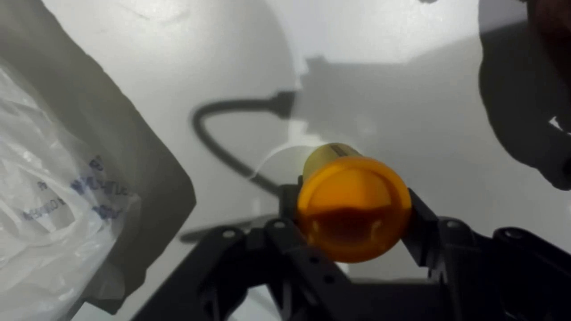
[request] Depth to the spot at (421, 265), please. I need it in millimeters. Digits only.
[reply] 138
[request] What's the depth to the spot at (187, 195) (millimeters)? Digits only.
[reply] 200
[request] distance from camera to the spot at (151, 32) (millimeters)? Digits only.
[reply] 170
